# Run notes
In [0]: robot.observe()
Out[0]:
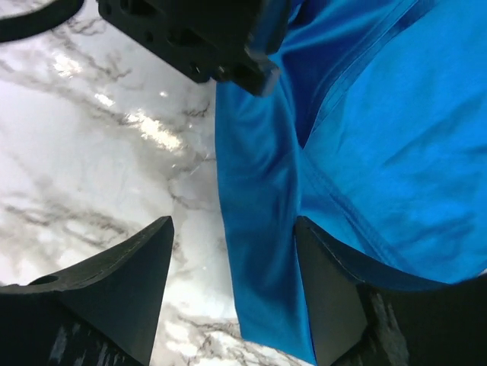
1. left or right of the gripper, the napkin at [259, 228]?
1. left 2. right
2
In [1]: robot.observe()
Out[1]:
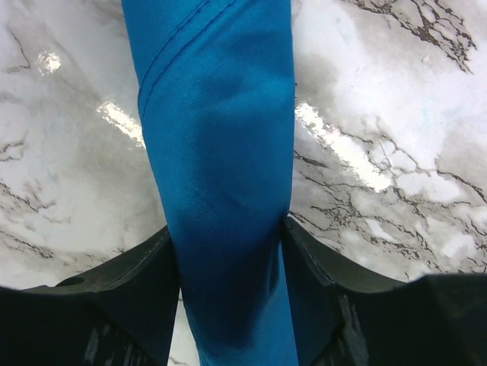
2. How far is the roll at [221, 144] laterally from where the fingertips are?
Left by 0.1 inches
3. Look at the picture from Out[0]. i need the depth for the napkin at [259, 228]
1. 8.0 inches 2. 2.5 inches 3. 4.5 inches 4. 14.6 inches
1
